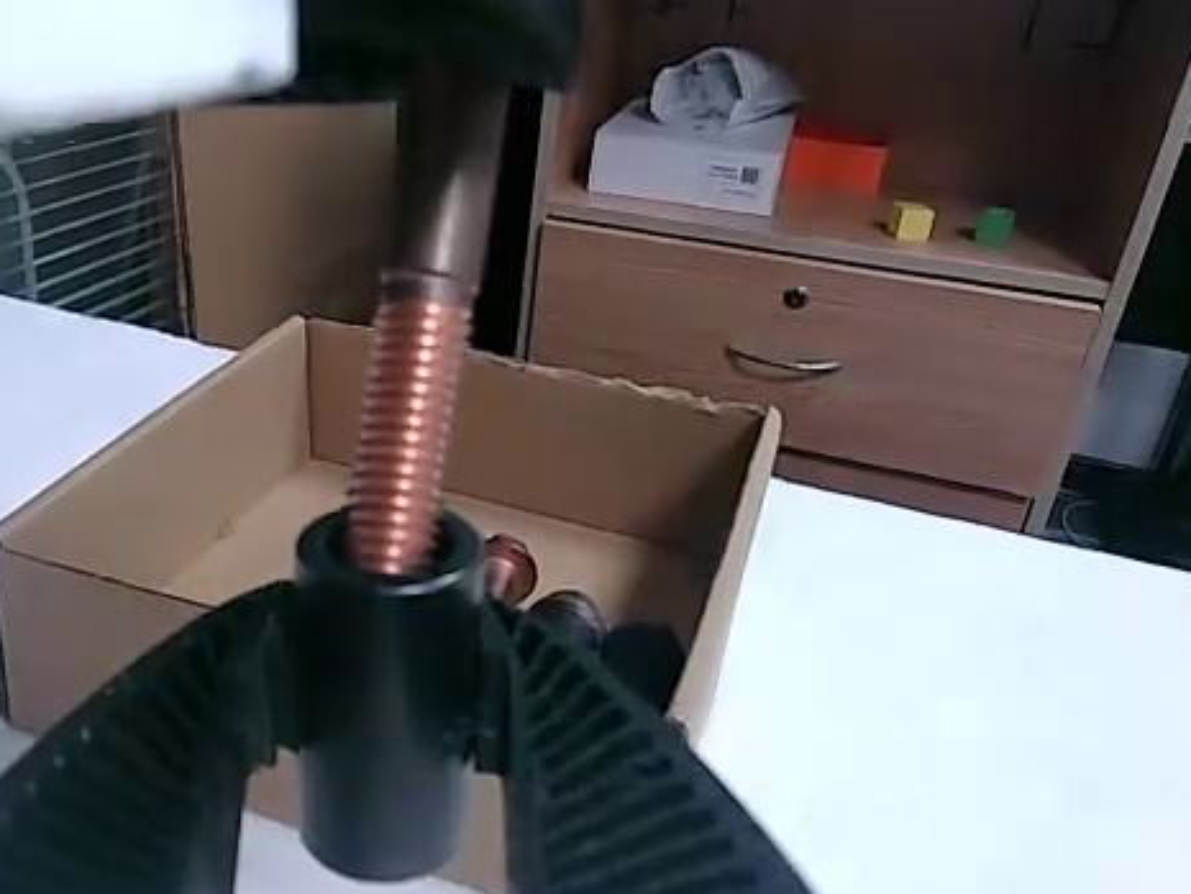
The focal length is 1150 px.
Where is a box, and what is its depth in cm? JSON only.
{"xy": [723, 170], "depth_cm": 110.6}
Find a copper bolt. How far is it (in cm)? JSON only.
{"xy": [513, 572], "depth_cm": 30.8}
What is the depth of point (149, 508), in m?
0.297
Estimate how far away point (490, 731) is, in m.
0.121
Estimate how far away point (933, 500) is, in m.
1.103
